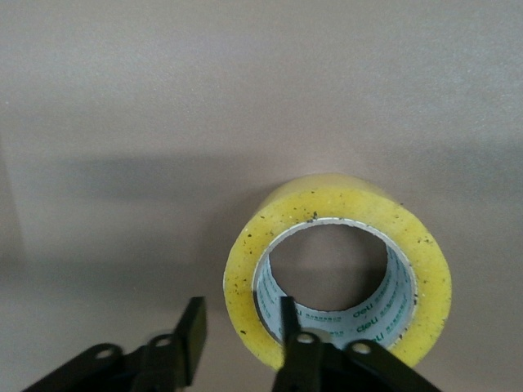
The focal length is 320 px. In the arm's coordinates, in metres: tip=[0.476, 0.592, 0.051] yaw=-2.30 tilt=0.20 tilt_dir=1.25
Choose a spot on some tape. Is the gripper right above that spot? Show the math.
Tape: at (339, 273)
Where the gripper would land: (243, 309)
Offset right in the image: about 0.051 m
Offset up in the image: about 0.003 m
Image right, in the arm's axes = (cos(yaw), sin(yaw)) = (cos(-2.30), sin(-2.30)) = (-0.666, -0.746)
Image up, in the arm's axes = (-sin(yaw), cos(yaw)) = (0.746, -0.666)
Move = offset right * image right + offset up * image up = 0.051 * (-0.666, -0.746) + 0.003 * (0.746, -0.666) = (-0.032, -0.040) m
New position = tip + move = (0.476, 0.592) + (-0.032, -0.040) = (0.444, 0.552) m
Length of the move = sqrt((-0.032)^2 + (-0.040)^2) = 0.051 m
Lined up (within 0.02 m)? 0.051 >= 0.02, so no
